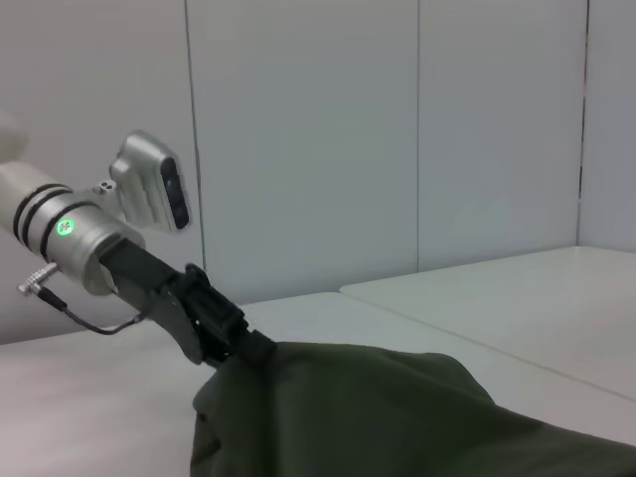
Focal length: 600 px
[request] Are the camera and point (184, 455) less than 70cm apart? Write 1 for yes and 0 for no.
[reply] 1
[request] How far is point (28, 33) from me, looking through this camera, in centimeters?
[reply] 70.5cm.
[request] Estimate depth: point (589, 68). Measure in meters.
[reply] 1.137m.
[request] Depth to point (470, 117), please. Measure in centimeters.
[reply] 103.4cm.
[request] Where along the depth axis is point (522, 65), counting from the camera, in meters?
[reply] 1.070m.
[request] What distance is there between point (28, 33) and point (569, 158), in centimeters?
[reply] 94.0cm.
